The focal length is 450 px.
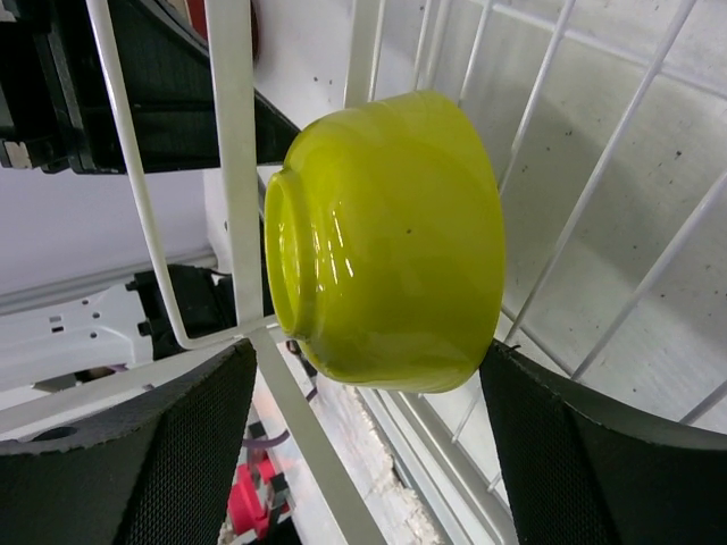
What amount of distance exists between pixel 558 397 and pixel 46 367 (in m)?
0.42

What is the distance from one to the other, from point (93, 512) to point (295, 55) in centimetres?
34.1

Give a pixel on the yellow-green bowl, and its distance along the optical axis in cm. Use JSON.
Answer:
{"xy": [387, 239], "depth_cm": 11.3}

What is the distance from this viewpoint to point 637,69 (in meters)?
0.14

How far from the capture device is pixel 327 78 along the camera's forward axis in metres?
0.30

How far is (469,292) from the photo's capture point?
11.7 cm

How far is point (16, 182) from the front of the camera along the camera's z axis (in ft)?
1.86

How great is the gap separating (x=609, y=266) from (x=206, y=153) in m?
0.16

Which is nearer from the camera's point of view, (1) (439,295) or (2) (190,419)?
(2) (190,419)

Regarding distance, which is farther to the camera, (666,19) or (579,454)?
(666,19)

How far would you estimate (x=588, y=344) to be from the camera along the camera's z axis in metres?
0.18

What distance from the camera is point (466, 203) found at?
115mm

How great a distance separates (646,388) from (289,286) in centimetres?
13.5

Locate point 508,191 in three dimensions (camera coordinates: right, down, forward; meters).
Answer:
(0.059, -0.038, 0.194)

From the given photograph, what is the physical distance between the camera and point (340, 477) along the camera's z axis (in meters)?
0.19

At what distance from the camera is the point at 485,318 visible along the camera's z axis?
0.395ft

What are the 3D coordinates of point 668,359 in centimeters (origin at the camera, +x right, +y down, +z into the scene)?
(10.2, 2.8, 15.3)

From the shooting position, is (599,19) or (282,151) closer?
(599,19)
